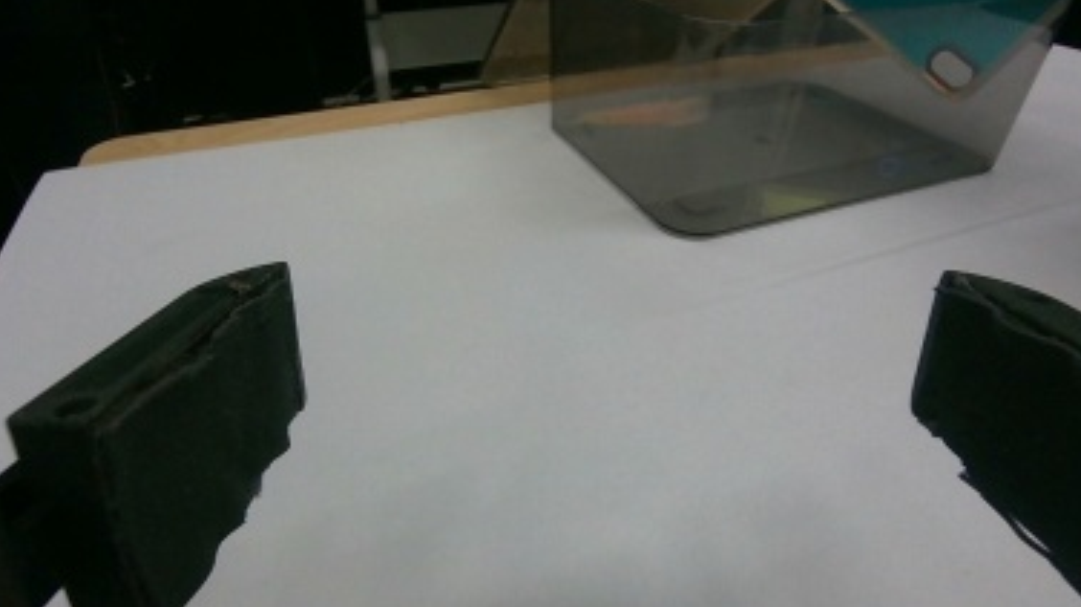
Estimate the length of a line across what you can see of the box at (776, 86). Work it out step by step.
Physical span ≈ 25.8 cm
Edge pixels: (552, 96), (1034, 76)
Span in the image = √((1034 - 552)² + (96 - 76)²) = 482 px
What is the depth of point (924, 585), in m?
0.162
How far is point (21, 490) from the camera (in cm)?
5.6
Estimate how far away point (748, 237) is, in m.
0.299
